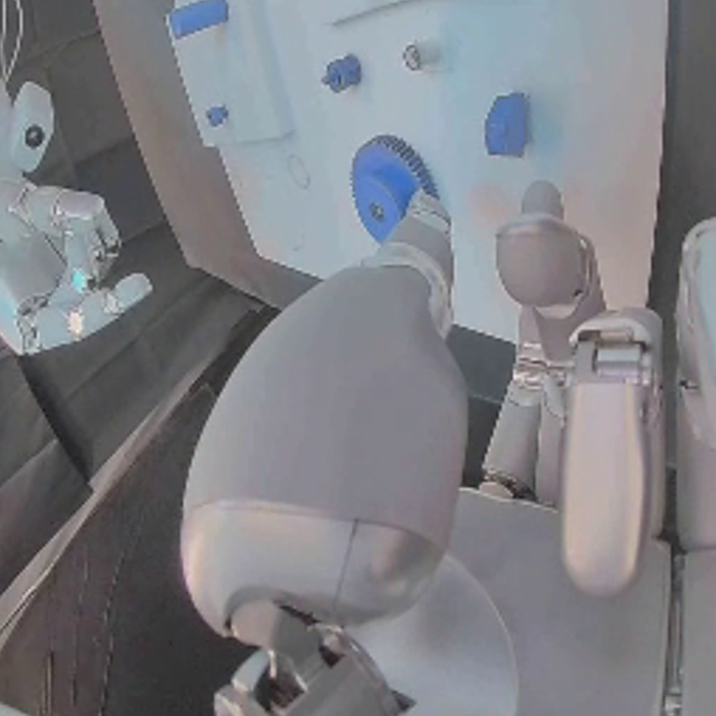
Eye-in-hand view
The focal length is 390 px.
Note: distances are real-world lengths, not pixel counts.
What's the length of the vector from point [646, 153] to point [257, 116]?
25.5 cm
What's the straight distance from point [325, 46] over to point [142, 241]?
119.4 cm
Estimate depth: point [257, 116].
26.0 cm
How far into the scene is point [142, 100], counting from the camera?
49.2 cm
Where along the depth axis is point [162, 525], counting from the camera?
93.7 cm
